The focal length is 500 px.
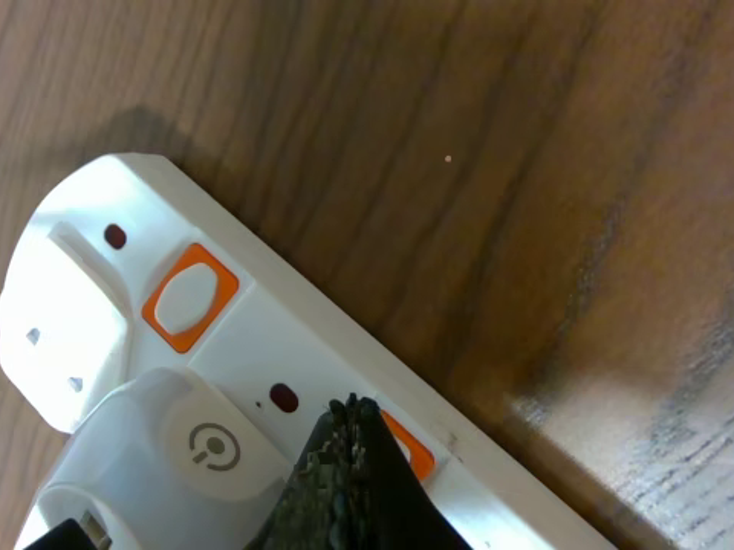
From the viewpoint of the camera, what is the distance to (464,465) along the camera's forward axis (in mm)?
98

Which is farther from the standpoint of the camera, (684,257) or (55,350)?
(55,350)

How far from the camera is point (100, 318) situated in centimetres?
11.1

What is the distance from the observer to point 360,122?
11.2cm

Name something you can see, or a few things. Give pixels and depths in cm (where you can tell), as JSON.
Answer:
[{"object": "orange switch", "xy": [418, 454]}, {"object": "socket", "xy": [89, 291], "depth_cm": 11.0}, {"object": "white adapter", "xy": [187, 460], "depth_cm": 7.8}]

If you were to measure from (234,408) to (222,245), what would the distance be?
3.6cm

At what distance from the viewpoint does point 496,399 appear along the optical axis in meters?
0.112

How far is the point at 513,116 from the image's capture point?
3.95 inches

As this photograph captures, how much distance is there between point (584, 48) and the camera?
3.71 inches

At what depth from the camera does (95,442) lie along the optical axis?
81 mm

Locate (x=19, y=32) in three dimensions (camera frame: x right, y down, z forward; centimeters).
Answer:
(-10.8, -7.6, 14.5)

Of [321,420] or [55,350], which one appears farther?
[55,350]

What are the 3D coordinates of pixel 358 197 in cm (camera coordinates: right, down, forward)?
(-0.2, -1.8, 11.5)

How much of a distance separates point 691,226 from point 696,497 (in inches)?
2.08

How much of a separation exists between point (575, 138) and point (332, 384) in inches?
2.65

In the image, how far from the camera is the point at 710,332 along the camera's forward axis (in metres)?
0.095

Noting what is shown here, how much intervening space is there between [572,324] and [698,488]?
3.9 cm
